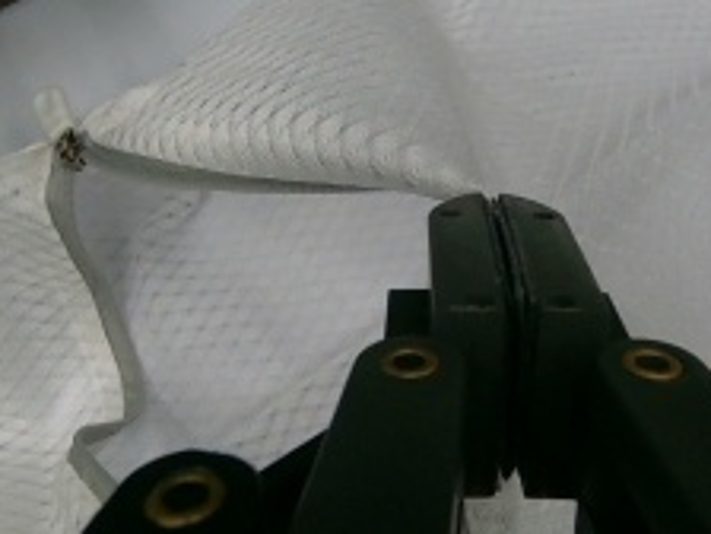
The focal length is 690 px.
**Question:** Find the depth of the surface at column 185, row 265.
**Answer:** about 24.4 centimeters

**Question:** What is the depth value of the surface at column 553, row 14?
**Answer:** about 26.4 centimeters

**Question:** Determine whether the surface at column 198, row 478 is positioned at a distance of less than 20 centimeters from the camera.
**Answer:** yes

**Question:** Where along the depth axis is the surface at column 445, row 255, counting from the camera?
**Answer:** about 9.5 centimeters

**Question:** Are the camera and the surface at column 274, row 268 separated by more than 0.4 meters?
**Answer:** no

